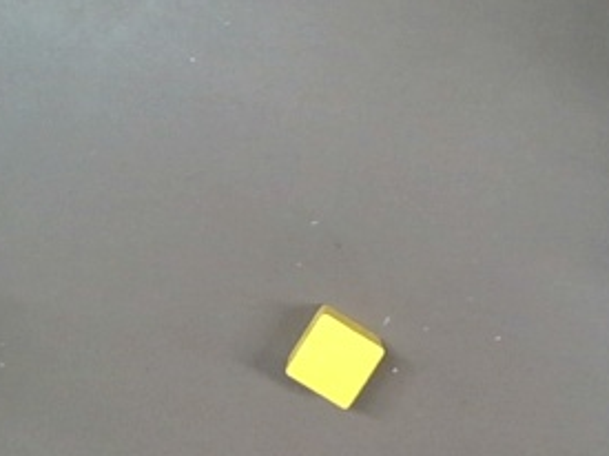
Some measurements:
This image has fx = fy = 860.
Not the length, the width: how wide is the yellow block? roughly 57 millimeters
